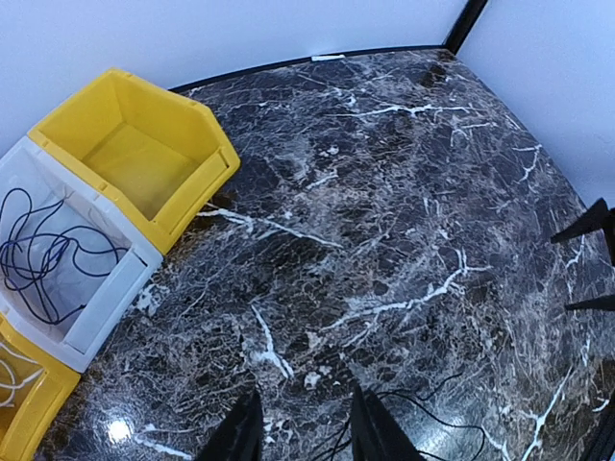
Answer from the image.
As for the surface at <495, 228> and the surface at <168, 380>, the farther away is the surface at <495, 228>.
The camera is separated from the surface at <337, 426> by twenty-five centimetres.
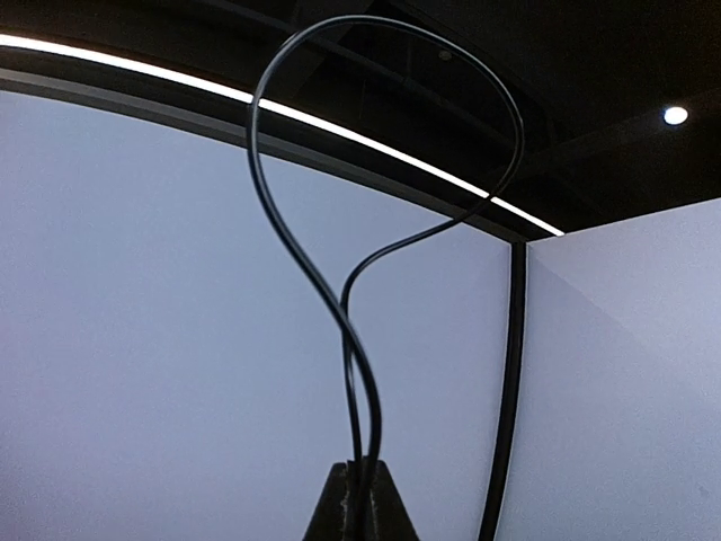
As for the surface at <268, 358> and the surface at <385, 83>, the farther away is the surface at <385, 83>.
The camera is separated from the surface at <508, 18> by one hundred sixty-nine centimetres.
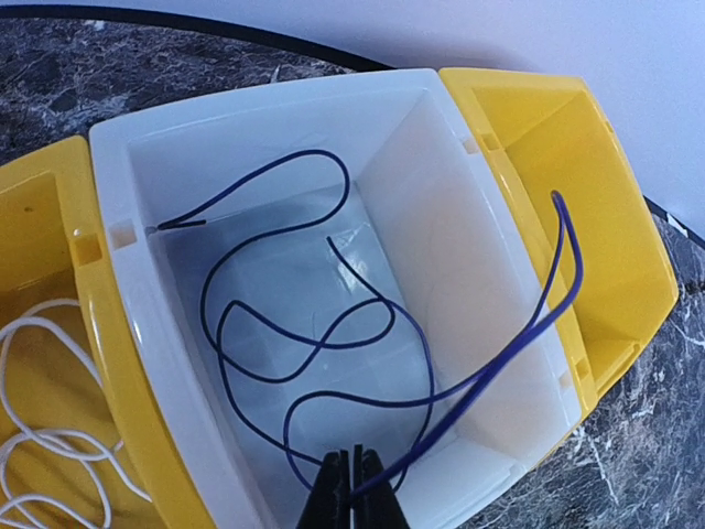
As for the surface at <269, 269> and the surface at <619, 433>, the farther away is the surface at <619, 433>.
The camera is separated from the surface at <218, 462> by eight centimetres.
